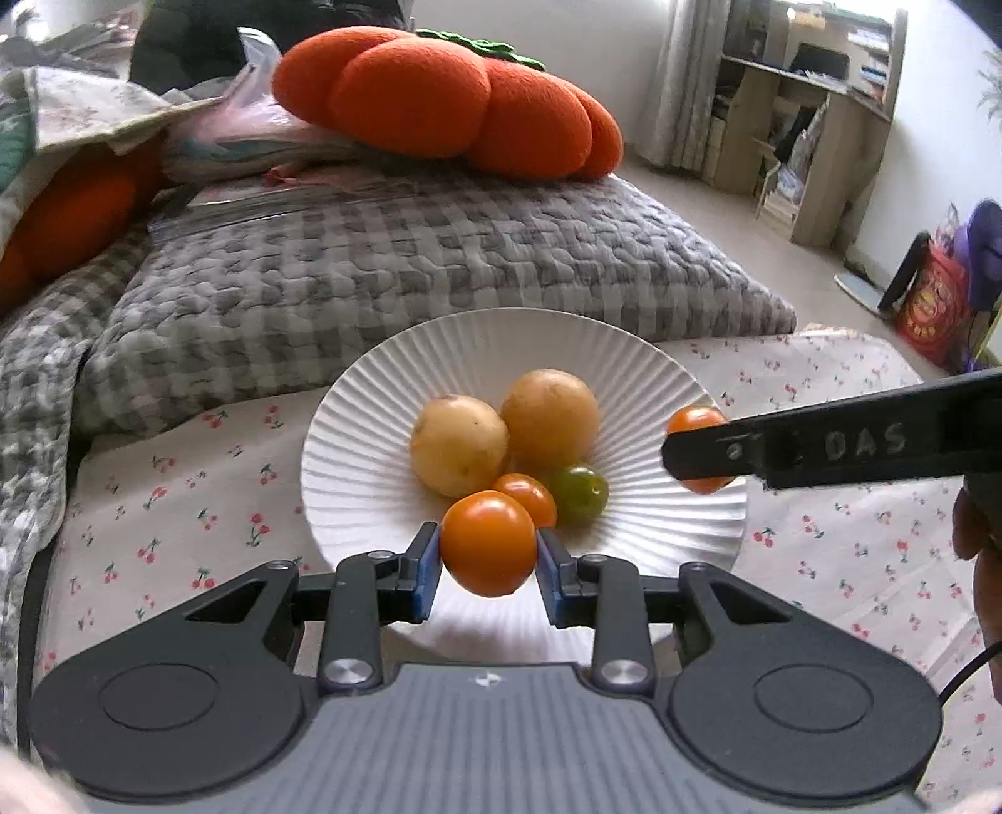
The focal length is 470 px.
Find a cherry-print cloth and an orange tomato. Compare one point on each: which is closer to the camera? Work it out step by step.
Cherry-print cloth: at (168, 515), depth ≈ 21.9 cm
Orange tomato: at (488, 535), depth ≈ 13.9 cm
Compare the depths: 13.9 < 21.9
Closer: orange tomato
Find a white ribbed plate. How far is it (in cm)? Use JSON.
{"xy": [363, 498], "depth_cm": 20.5}
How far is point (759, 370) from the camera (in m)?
0.325
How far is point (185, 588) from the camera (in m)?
0.194
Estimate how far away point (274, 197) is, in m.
0.345
